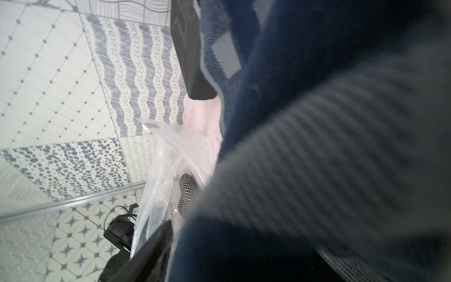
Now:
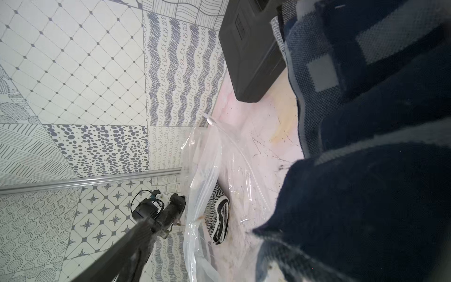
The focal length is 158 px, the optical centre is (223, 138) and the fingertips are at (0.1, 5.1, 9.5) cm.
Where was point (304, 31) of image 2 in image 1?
[207, 8]
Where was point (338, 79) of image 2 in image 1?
[239, 60]
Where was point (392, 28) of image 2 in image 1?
out of view
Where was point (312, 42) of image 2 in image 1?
[215, 19]
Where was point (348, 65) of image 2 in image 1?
[245, 40]
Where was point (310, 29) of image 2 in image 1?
[213, 4]
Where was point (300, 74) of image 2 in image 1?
[208, 60]
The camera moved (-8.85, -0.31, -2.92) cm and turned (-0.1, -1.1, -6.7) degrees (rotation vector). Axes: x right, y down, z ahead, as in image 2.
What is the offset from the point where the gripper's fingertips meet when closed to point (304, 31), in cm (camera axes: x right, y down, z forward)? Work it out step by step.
Same point in image 1: (207, 8)
Lens distortion: small
Corrected for the turn = (207, 8) rotated by (0.1, 1.1, 6.7) degrees = (225, 7)
Shift in x = 225 - 304 = -79 px
Pixels from centre = 225 - 223 = 2 px
Depth = (focal length · move right - pixels from centre · move ahead) / shift = (158 · (-8.85) - 2 · (-2.92)) / (-79) = (-1398.3 - (-5.84)) / (-79) = -1392.46 / (-79) = 17.6 cm
Right of the camera ≈ 9.0 cm
Down from the camera ≈ -11.1 cm
From the fingertips = (right, down, depth) - fingertips = (9.0, -11.1, 17.6) - (0.1, 5.1, 9.5) = (8.9, -16.2, 8.1) cm
Between the fingers? no
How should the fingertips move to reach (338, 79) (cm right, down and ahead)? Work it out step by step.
Same point in image 1: (239, 60)
Lens distortion: small
Corrected for the turn = (239, 60) rotated by (0.1, 1.1, 6.7) degrees = (251, 62)
Shift in x = 251 - 338 = -87 px
Pixels from centre = 251 - 223 = 28 px
Depth = (focal length · move right - pixels from centre · move ahead) / shift = (158 · (-8.85) - 28 · (-2.92)) / (-87) = (-1398.3 - (-81.76)) / (-87) = -1316.54 / (-87) = 15.1 cm
Right of the camera ≈ 11.0 cm
Down from the camera ≈ -5.2 cm
From the fingertips = (right, down, depth) - fingertips = (11.0, -5.2, 15.1) - (0.1, 5.1, 9.5) = (10.9, -10.3, 5.6) cm
Between the fingers? no
